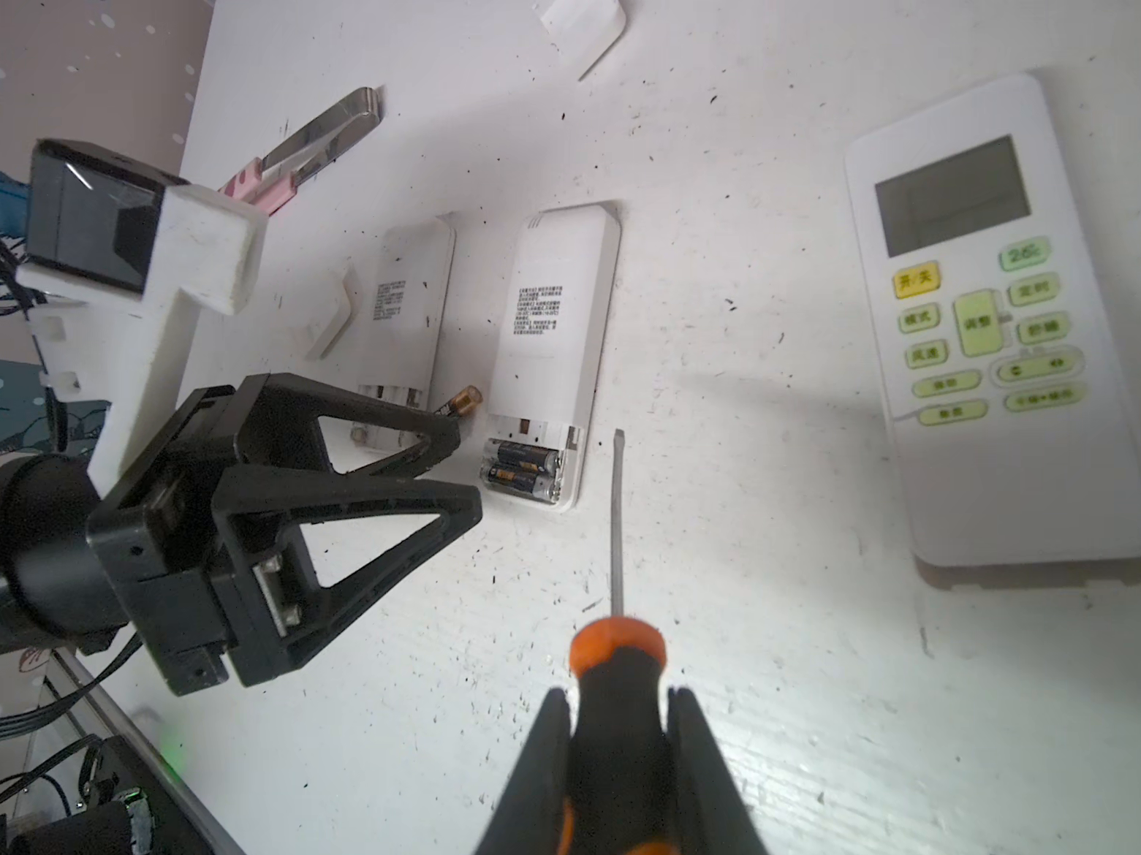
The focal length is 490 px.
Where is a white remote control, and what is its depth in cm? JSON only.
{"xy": [1010, 427], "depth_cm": 13.2}
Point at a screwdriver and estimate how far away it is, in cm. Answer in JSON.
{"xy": [620, 777], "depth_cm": 7.3}
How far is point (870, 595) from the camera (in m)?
0.158
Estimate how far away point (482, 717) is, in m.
0.230
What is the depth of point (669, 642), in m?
0.189
